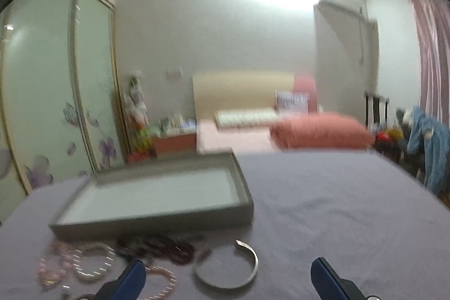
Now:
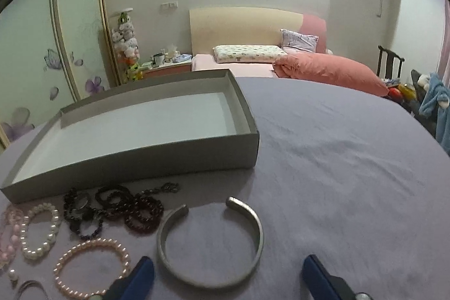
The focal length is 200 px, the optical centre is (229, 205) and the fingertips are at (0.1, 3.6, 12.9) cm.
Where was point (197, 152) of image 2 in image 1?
[215, 217]
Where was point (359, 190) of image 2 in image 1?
[326, 231]
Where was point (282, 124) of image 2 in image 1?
[272, 191]
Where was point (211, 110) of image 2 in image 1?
[219, 182]
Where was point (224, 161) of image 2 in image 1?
[231, 220]
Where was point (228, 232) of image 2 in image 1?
[237, 262]
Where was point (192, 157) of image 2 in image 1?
[212, 220]
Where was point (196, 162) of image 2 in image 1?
[214, 222]
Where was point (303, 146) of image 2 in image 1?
[287, 206]
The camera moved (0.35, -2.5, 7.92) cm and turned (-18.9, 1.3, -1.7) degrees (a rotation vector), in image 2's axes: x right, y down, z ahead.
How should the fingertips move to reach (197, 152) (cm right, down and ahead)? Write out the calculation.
Same point in image 1: (215, 217)
Lens distortion: too large to triangulate
Estimated depth ≈ 13.7 cm
Right of the camera ≈ -2.2 cm
Down from the camera ≈ -3.8 cm
From the fingertips = (right, down, depth) - fingertips = (-2.2, -3.8, 13.7) - (0.1, 3.6, 12.9) = (-2.3, -7.4, 0.8) cm
Would the fingertips close on that exact spot? no
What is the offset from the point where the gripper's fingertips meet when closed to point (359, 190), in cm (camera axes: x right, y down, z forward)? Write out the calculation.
Same point in image 1: (326, 231)
Lens distortion: too large to triangulate
Estimated depth ≈ 13.7 cm
Right of the camera ≈ 10.6 cm
Down from the camera ≈ -1.2 cm
From the fingertips = (right, down, depth) - fingertips = (10.6, -1.2, 13.7) - (0.1, 3.6, 12.9) = (10.5, -4.8, 0.8) cm
Would the fingertips close on that exact spot? no
